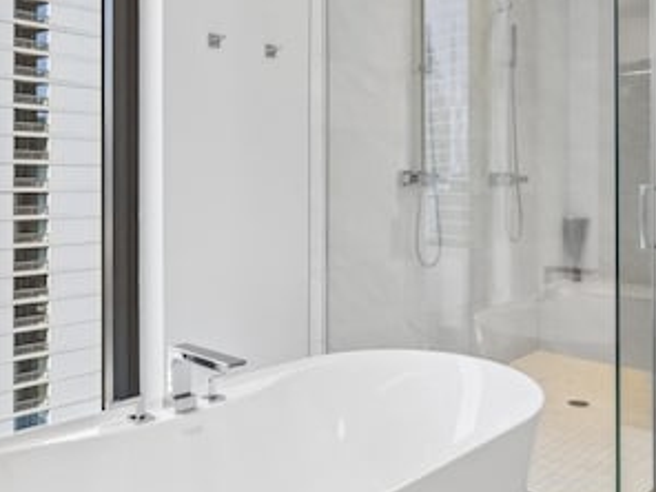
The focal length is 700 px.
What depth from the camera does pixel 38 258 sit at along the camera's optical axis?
2222 mm

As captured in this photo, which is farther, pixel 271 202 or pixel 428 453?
pixel 271 202

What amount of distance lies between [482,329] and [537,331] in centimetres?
22

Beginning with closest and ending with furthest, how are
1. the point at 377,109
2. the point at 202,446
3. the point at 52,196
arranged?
the point at 202,446 < the point at 52,196 < the point at 377,109

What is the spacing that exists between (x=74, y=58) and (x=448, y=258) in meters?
1.48

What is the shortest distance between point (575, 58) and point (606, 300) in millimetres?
807

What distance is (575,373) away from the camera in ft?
7.68

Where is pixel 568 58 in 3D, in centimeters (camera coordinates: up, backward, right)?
(64, -228, 82)

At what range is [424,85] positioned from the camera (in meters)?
2.64

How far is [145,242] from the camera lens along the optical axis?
2314 mm

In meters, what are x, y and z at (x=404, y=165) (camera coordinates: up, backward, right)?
(0.32, -2.70, 0.30)

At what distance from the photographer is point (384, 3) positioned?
2.66 meters

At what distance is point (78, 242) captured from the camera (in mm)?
2302

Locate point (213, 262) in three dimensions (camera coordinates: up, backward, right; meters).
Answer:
(-0.05, -2.43, -0.38)

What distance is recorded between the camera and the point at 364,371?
2199mm

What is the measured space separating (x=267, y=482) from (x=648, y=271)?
4.39 feet

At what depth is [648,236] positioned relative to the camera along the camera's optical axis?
7.06 feet

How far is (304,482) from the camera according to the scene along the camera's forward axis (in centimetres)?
209

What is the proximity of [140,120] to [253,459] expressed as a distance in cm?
112

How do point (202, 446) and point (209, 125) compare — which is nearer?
point (202, 446)

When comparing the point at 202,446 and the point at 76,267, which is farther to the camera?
the point at 76,267

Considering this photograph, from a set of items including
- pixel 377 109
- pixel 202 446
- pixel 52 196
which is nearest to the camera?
pixel 202 446

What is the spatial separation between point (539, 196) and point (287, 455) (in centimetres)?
123
